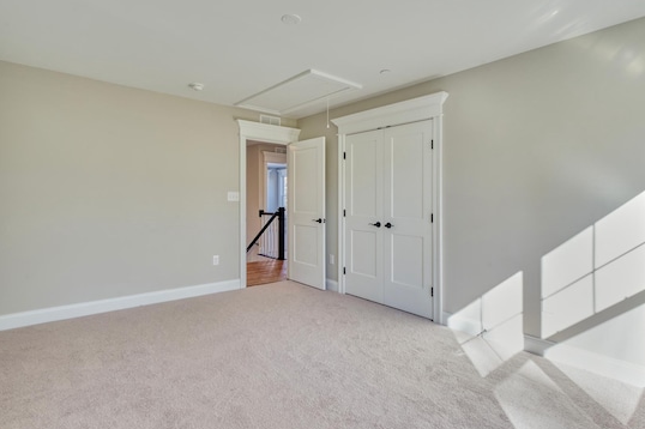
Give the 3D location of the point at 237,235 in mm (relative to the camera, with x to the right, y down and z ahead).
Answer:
(-1221, 294, 4641)

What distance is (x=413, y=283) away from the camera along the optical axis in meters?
3.80

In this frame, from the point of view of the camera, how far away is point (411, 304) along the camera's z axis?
12.5ft

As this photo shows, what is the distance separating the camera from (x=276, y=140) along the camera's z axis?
4984 millimetres

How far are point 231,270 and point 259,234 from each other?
2546 millimetres

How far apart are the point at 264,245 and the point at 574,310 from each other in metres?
6.07

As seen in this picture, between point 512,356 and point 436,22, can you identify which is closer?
point 436,22

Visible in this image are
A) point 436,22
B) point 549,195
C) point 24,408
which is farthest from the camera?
point 549,195

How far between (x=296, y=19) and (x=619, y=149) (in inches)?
98.7

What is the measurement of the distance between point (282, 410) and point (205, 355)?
3.14ft

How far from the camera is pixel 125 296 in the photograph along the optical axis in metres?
3.70

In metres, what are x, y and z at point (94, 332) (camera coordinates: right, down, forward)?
(-2.16, 1.11, 3.01)

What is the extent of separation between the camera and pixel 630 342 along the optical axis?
2.52 m

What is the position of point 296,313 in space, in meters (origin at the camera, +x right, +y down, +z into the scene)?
(-0.30, 1.10, 3.71)

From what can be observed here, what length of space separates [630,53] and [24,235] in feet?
17.4

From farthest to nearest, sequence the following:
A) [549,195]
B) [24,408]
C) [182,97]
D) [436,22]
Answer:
[182,97] → [549,195] → [436,22] → [24,408]

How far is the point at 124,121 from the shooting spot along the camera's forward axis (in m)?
3.61

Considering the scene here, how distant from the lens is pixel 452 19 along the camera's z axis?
7.84ft

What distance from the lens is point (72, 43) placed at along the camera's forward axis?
2549mm

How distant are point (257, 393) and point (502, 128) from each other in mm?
2976

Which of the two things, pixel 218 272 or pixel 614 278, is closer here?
pixel 614 278

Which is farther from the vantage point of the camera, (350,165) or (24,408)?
(350,165)

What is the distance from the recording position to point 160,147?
389 cm
